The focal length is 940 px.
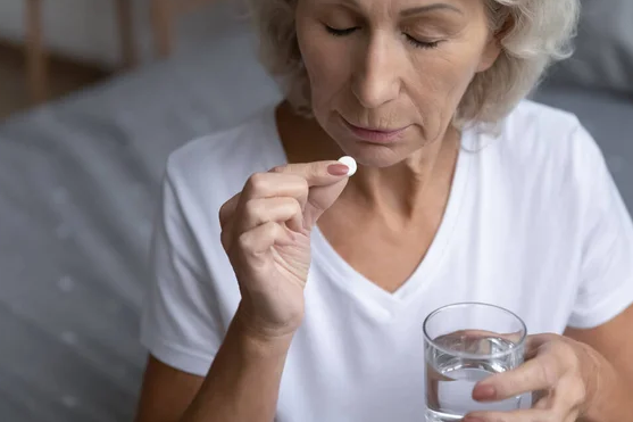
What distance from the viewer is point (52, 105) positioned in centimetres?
220

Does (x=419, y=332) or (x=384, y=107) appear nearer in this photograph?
(x=384, y=107)

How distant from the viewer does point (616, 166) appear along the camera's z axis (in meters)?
1.90

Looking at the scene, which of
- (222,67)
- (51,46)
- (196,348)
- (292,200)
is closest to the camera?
(292,200)

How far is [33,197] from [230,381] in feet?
3.40

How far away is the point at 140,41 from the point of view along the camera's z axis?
12.5 ft

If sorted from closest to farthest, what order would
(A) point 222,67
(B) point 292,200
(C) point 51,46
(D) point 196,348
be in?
1. (B) point 292,200
2. (D) point 196,348
3. (A) point 222,67
4. (C) point 51,46

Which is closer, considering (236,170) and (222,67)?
(236,170)

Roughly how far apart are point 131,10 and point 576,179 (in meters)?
2.90

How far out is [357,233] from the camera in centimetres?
116

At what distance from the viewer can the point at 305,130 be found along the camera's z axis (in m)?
1.18

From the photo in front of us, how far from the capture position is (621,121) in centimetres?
205

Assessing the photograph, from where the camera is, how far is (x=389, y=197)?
1.19 metres

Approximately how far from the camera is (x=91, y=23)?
3956mm

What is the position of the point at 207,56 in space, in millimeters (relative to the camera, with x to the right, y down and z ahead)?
(-267, -379, 2300)

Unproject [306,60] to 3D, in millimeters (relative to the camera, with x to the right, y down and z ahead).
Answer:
(-11, -158, 989)

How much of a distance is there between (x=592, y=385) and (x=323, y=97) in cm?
41

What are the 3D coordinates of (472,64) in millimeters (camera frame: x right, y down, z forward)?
(166, -157, 1001)

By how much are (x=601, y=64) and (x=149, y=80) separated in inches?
40.9

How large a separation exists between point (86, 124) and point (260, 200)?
133 cm

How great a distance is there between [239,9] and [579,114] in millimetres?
1744

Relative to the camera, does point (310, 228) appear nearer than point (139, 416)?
Yes

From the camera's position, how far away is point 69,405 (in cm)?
145
